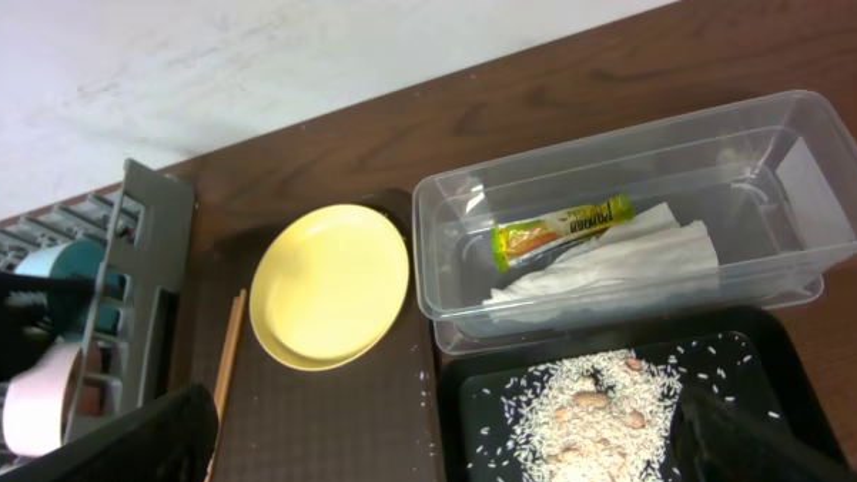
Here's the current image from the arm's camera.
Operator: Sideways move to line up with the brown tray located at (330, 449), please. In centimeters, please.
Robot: 10.3 centimeters left
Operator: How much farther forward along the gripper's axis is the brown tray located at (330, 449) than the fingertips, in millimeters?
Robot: ~246 millimeters
